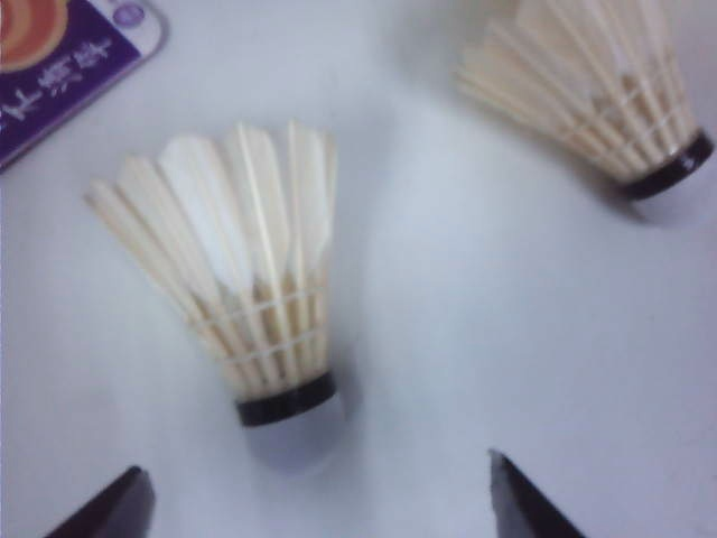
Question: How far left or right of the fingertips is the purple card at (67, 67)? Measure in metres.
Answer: 0.092 m left

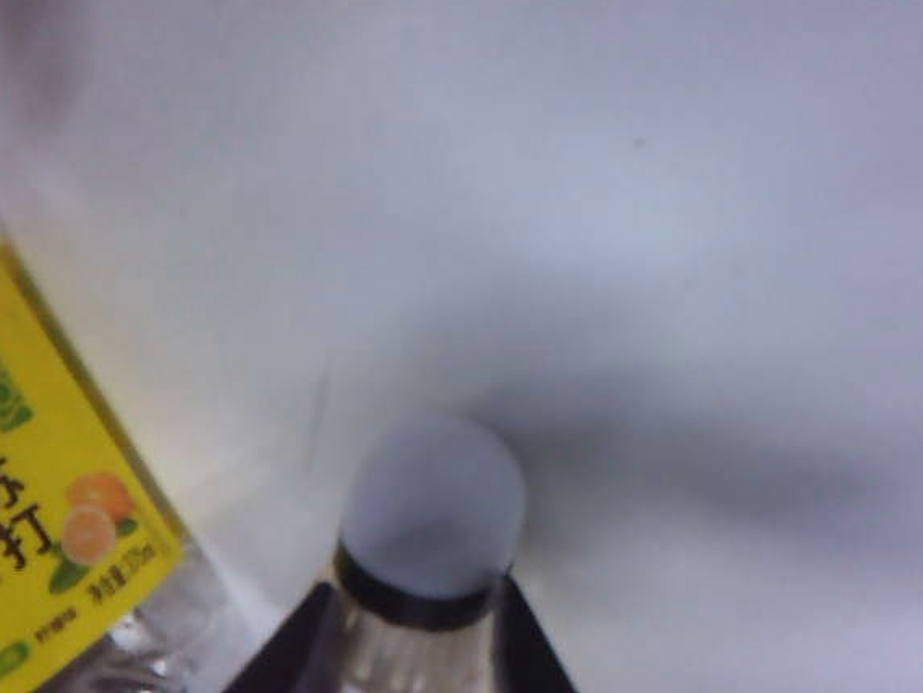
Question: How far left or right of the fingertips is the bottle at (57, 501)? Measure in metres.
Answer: 0.078 m left

